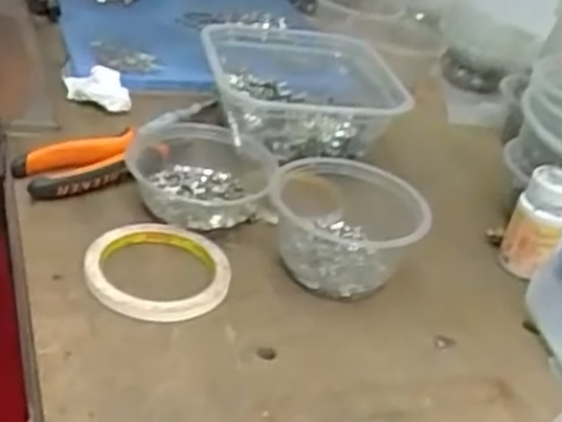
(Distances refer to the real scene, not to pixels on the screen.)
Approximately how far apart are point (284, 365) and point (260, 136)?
26.6cm

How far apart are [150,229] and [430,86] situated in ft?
1.570

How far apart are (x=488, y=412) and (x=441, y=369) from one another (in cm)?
4.5

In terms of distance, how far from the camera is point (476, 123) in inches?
34.44

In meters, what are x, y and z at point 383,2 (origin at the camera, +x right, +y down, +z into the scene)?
(0.132, -0.269, 1.031)

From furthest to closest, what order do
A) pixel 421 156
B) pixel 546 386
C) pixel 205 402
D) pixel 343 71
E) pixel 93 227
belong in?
pixel 421 156 > pixel 343 71 > pixel 93 227 > pixel 546 386 > pixel 205 402

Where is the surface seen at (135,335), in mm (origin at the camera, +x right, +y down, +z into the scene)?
(-90, 77, 500)

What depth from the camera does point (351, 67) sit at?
0.806 m

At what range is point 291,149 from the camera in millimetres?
698

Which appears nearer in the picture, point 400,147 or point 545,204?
point 545,204

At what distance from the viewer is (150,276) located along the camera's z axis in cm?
55.1

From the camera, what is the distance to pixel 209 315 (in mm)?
531

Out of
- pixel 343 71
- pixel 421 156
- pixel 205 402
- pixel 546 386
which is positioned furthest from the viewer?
pixel 421 156

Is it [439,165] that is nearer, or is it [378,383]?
[378,383]

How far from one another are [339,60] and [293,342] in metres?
0.360

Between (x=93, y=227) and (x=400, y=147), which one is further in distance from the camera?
(x=400, y=147)

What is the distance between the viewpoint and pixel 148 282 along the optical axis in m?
0.543

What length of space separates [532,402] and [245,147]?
12.05 inches

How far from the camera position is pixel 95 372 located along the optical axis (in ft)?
1.541

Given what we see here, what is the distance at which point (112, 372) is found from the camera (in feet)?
1.535

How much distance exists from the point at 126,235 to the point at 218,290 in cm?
8.4

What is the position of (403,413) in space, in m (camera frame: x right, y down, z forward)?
(0.075, 0.124, 0.493)

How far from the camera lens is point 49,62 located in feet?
2.610
